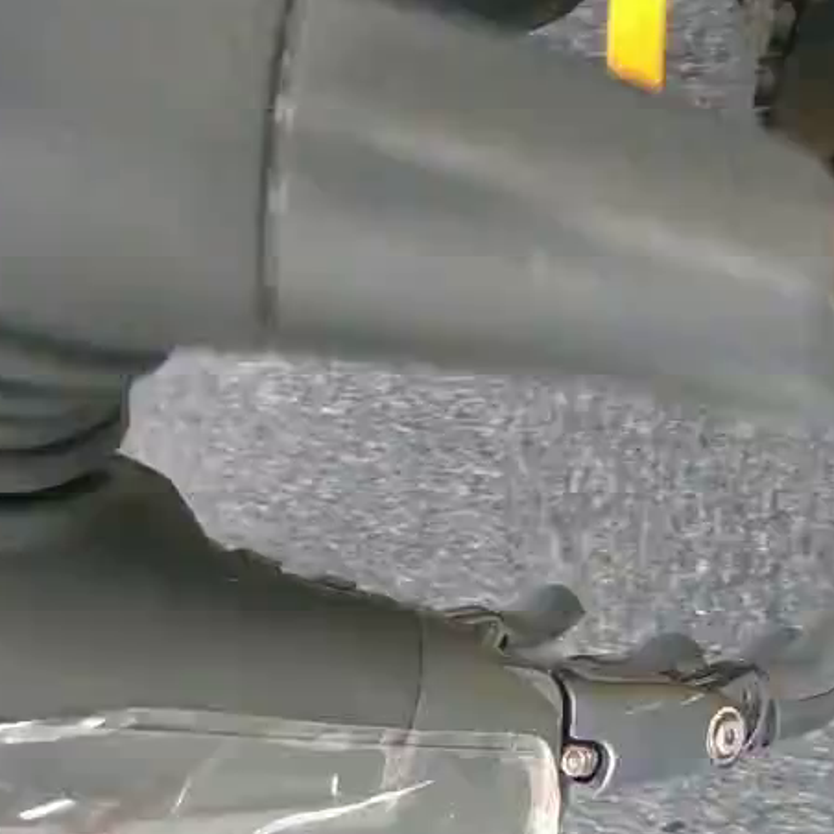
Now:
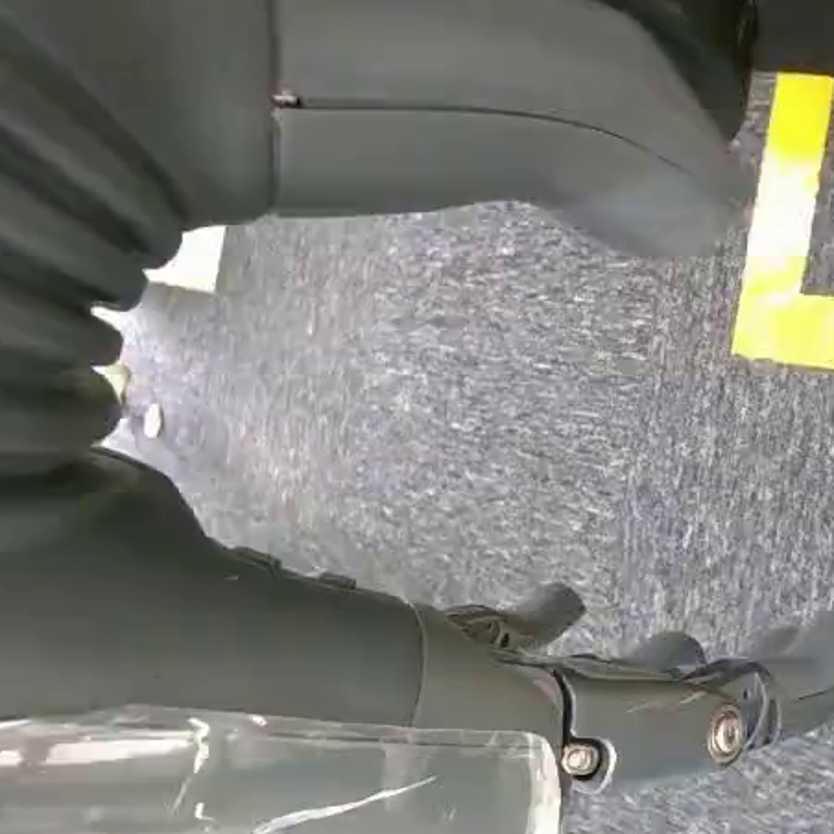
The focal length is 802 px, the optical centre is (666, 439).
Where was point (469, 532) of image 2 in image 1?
[354, 515]
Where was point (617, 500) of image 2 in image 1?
[501, 458]
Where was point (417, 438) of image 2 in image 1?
[287, 429]
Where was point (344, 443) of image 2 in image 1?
[207, 448]
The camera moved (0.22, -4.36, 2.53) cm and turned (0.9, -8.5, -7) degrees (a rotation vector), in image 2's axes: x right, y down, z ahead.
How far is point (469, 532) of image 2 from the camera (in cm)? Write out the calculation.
Same point in image 1: (354, 515)
Lens distortion: small
Without the rotation = (354, 515) rotated by (-0.9, 8.5, 7) degrees = (477, 494)
Parallax in y = 494 - 532 = -38 px
Pixels from centre = 494 - 439 = 55 px
Depth = (focal length * move down - pixels from centre * move ahead) / parallax = (802 * (-4.36) - 55 * 2.53) / (-38) = (-3496.72 - 139.15) / (-38) = -3635.87 / (-38) = 95.7 cm
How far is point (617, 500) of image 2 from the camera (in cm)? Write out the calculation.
Same point in image 1: (501, 458)
Lens distortion: small
Without the rotation = (501, 458) rotated by (-0.9, 8.5, 7) degrees = (620, 457)
Parallax in y = 457 - 500 = -43 px
Pixels from centre = 457 - 439 = 18 px
Depth = (focal length * move down - pixels from centre * move ahead) / parallax = (802 * (-4.36) - 18 * 2.53) / (-43) = (-3496.72 - 45.54) / (-43) = -3542.26 / (-43) = 82.4 cm
